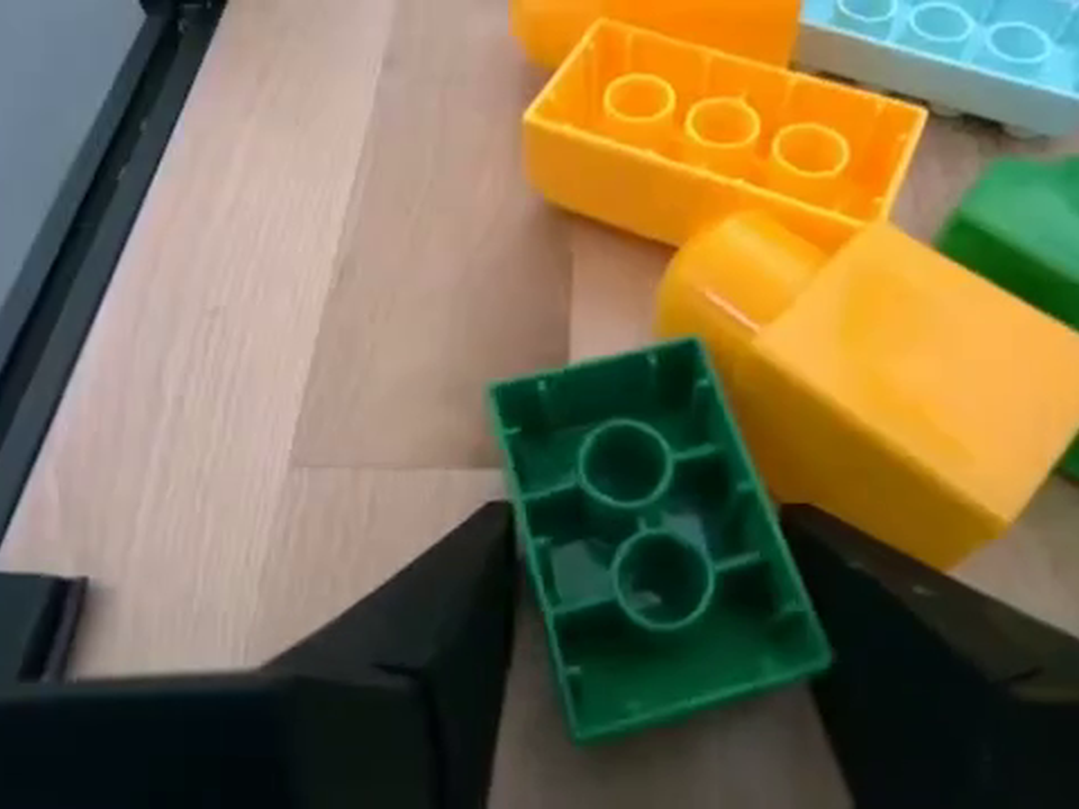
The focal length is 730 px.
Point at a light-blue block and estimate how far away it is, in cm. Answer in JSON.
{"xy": [996, 59], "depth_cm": 14.5}
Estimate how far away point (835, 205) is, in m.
0.12
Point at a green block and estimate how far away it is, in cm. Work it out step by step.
Position in the image: (682, 625)
Edge pixels: (529, 566), (769, 505)
Span in the image = sqrt((769 - 529)**2 + (566 - 505)**2) = 248 px
True span ~ 3.0 cm
Depth = focal length * true span / span in the image = 730 * 3.0 / 248 = 8.8 cm
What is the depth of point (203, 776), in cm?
3.6
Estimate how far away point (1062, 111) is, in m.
0.14
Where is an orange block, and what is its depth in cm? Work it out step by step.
Position in the image: (918, 389)
Edge pixels: (671, 268), (1041, 480)
Span in the image = sqrt((1041 - 671)**2 + (480 - 268)**2) = 426 px
True span ~ 5.7 cm
Depth = focal length * true span / span in the image = 730 * 5.7 / 426 = 9.8 cm
